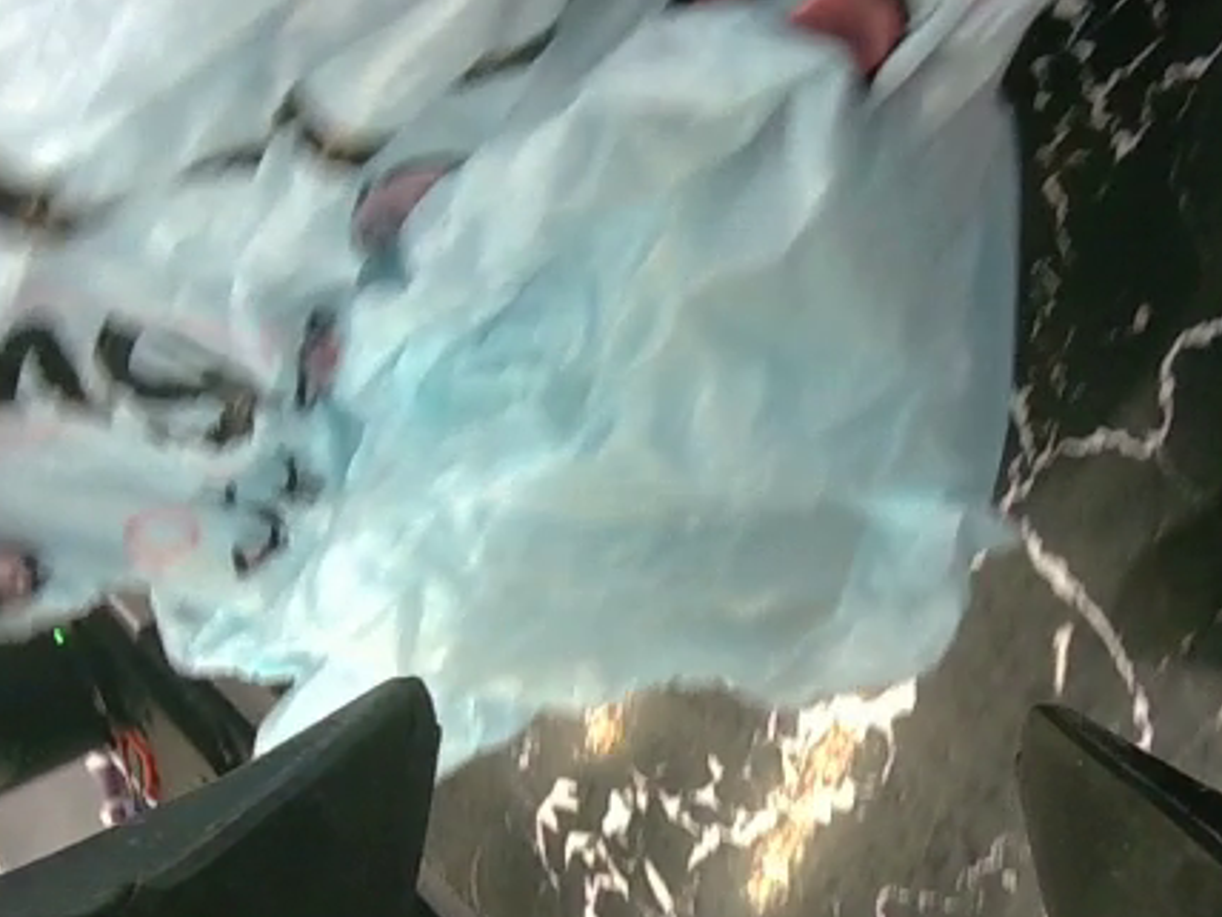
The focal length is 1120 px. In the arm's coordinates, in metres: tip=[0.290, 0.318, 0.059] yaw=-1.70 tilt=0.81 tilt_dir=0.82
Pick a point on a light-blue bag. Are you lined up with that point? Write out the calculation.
Light-blue bag: at (498, 327)
Where the gripper would land if lowered vertically: (911, 604)
Offset right in the picture: about -0.016 m
Offset up in the picture: about 0.053 m
Picture right, in the arm's axes = (cos(yaw), sin(yaw)) = (cos(-1.70), sin(-1.70)) = (-0.129, -0.992)
Picture up, in the arm's axes = (-sin(yaw), cos(yaw)) = (0.992, -0.129)
Move = offset right * picture right + offset up * picture up = -0.016 * (-0.129, -0.992) + 0.053 * (0.992, -0.129) = (0.055, 0.009) m
Target = tip + move = (0.290, 0.318) + (0.055, 0.009) = (0.345, 0.327) m
Distance to move = sqrt(0.055^2 + 0.009^2) = 0.056 m
Lined up (within 0.02 m)? 0.056 >= 0.02, so no
